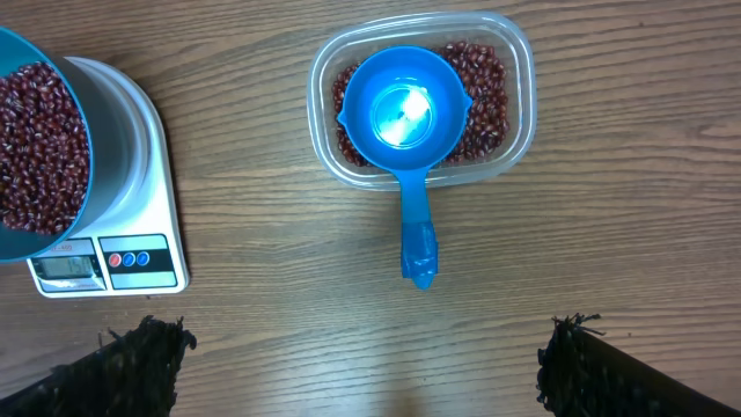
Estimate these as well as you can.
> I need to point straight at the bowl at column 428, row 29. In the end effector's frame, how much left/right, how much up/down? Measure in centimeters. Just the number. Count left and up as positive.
(-4.2, 7.5)
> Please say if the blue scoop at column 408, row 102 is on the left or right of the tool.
right
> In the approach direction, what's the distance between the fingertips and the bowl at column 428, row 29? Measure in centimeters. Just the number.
21.7
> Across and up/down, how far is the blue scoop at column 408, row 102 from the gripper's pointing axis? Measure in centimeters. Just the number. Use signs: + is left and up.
(-3.1, 2.3)
